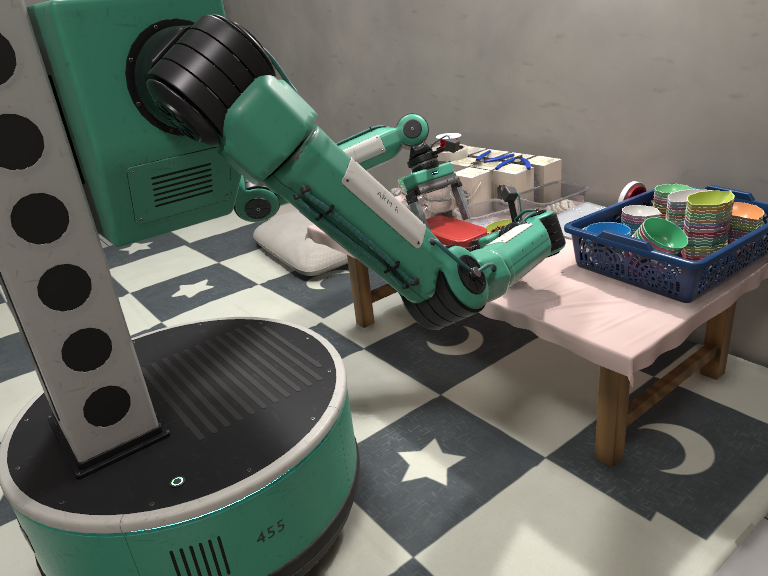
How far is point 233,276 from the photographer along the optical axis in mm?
2210

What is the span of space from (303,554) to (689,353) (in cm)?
105.0

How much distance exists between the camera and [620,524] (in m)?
1.062

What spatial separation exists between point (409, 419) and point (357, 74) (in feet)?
4.590

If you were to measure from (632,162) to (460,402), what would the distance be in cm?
72.3

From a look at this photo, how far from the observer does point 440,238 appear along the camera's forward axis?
1322mm

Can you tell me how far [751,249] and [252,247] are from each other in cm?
177.4

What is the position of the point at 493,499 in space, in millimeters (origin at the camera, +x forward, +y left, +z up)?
(1143, -203, -392)

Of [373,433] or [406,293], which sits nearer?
[406,293]

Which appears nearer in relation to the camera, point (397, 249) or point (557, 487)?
point (397, 249)

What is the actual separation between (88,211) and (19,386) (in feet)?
3.662

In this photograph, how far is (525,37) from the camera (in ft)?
5.360

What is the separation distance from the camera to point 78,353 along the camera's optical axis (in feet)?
2.801

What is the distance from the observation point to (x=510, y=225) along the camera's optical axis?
1.193 m

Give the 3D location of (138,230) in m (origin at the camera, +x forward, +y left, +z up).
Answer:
(0.824, 0.328, 0.077)

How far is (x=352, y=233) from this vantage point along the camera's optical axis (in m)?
0.760

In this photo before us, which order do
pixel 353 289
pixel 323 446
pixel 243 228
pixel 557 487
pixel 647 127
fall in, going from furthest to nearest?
pixel 243 228 → pixel 353 289 → pixel 647 127 → pixel 557 487 → pixel 323 446

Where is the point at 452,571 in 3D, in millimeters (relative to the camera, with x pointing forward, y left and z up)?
(1012, -112, -465)

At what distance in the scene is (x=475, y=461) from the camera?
1.237 meters

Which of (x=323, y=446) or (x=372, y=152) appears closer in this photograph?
(x=323, y=446)

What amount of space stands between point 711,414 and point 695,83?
70.7cm

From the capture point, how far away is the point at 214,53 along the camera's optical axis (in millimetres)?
648

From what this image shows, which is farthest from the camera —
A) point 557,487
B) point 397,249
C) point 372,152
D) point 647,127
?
point 647,127
